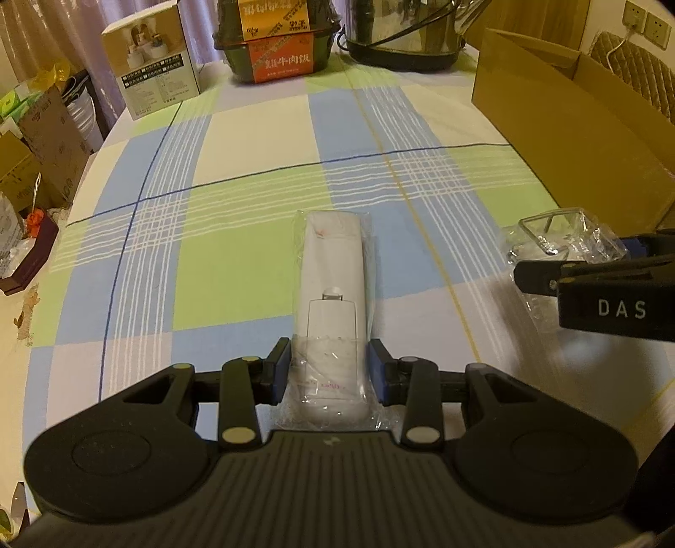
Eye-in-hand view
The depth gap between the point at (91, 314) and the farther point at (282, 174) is 8.6 cm.
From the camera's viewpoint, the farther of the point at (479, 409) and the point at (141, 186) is the point at (141, 186).
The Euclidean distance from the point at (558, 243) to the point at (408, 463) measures 15.8 cm.
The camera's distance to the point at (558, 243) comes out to 14.6 cm.
